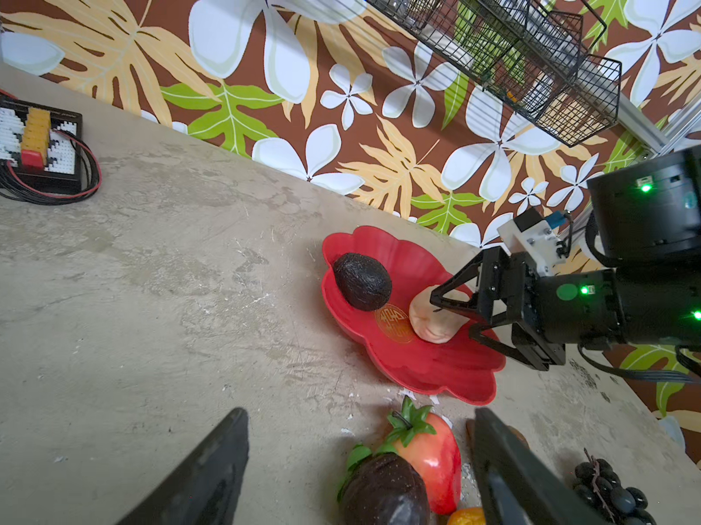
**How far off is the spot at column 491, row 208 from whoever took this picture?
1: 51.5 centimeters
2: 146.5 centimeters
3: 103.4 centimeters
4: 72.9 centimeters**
4

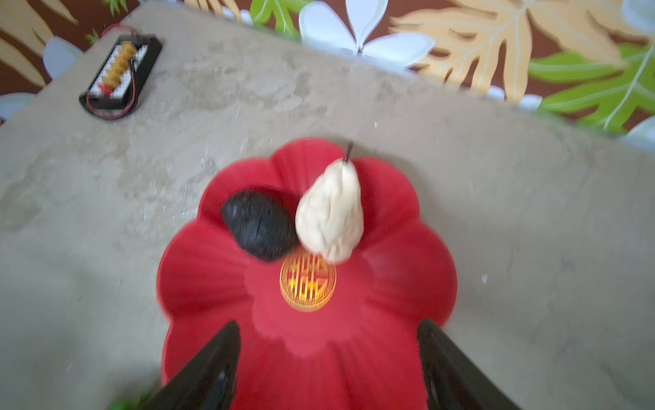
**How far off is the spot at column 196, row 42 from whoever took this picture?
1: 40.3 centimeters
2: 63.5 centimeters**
1

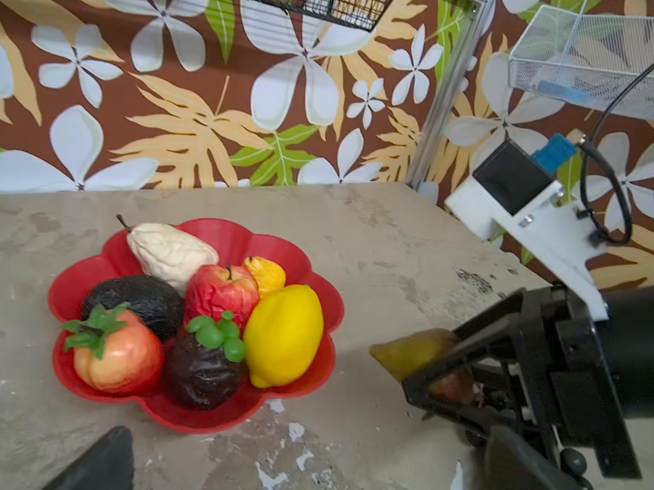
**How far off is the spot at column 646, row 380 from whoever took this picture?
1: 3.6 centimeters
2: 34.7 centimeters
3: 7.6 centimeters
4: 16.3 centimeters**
4

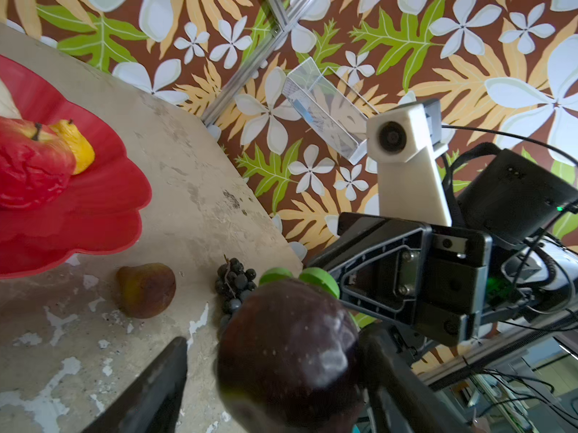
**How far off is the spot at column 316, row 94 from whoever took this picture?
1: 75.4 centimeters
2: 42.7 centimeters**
1

